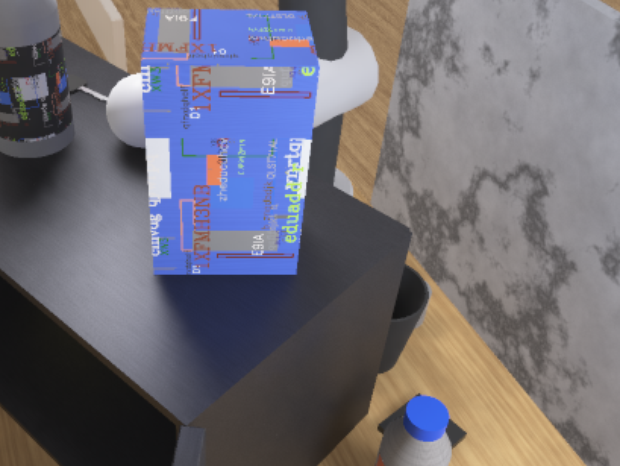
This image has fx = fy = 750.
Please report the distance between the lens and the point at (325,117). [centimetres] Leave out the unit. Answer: 75.6
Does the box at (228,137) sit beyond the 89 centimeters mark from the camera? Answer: No
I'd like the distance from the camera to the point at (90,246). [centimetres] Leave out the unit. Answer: 49.6
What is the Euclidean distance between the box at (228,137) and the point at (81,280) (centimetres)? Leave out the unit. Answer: 14.3
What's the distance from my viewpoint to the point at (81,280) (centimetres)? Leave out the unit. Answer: 47.2
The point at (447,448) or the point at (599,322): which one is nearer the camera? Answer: point at (447,448)
